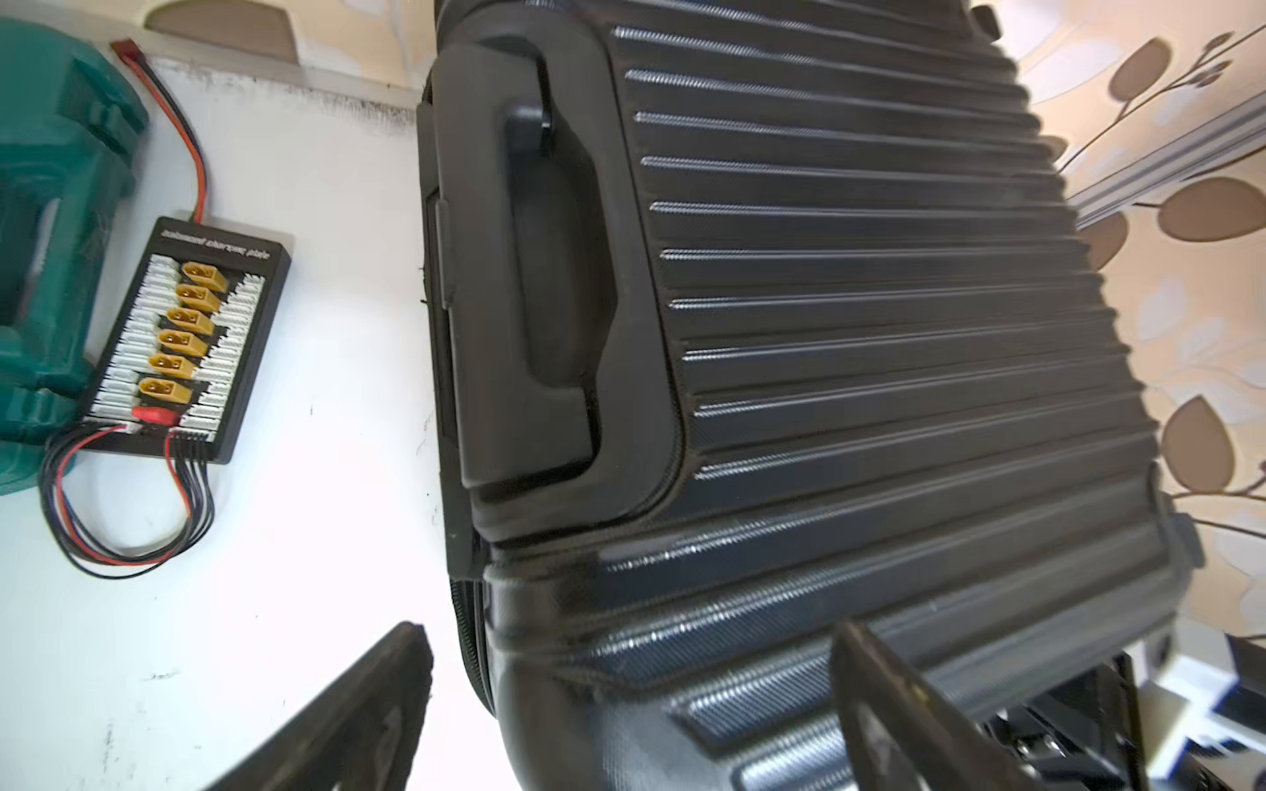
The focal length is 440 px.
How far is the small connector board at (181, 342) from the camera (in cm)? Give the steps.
Actual size ≈ 13.7 cm
Edges: (148, 454), (217, 228)
Apparent size = √((217 - 148)² + (454 - 228)²) = 236 px
Distance from the camera = focal length · actual size / apparent size = 440 · 13.7 / 236 = 25.5 cm
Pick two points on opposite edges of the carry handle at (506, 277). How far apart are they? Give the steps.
Actual size ≈ 16.4 cm
Edges: (480, 45), (529, 475)
Apparent size = √((529 - 480)² + (475 - 45)²) = 433 px
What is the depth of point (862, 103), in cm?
22.5
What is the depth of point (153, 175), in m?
0.293
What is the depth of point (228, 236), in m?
0.287
